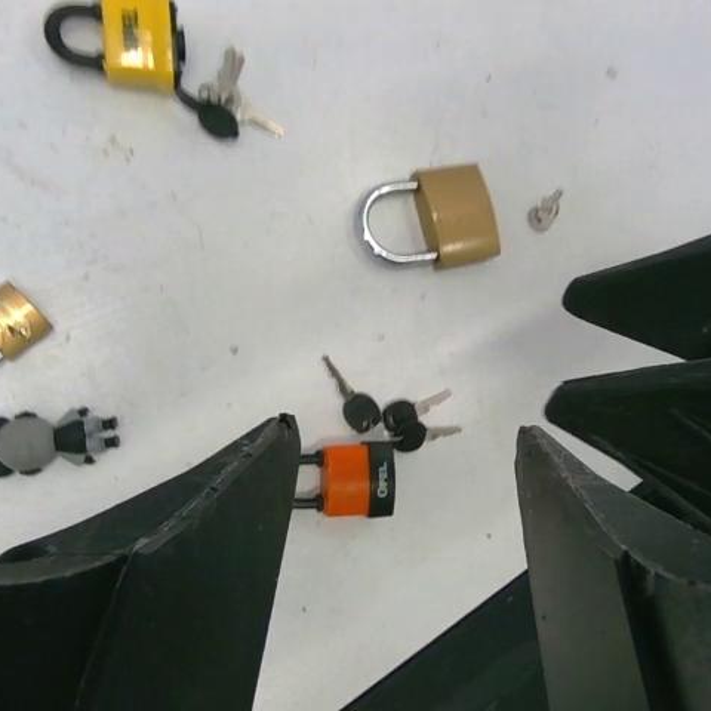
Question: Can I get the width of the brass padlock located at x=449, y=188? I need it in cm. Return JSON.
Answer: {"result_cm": 6.1}

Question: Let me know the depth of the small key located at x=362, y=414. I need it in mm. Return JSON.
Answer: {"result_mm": 401}

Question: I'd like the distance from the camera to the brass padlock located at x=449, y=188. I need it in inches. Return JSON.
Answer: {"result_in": 17.0}

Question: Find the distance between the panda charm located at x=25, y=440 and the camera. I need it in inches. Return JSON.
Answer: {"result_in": 12.1}

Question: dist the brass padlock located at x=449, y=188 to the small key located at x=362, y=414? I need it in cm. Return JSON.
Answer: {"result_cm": 16.2}

